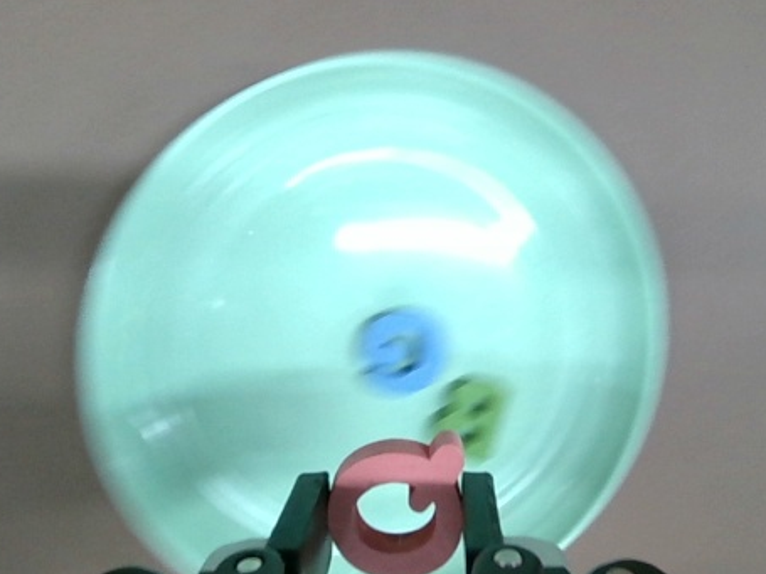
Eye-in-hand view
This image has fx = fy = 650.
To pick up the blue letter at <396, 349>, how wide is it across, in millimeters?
About 32 mm.

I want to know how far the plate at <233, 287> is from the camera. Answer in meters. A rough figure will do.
About 0.22 m.

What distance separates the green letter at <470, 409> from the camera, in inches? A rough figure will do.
About 10 in.

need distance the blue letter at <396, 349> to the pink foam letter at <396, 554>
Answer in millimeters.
About 95 mm.

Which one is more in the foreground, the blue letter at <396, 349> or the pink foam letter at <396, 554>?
The pink foam letter.

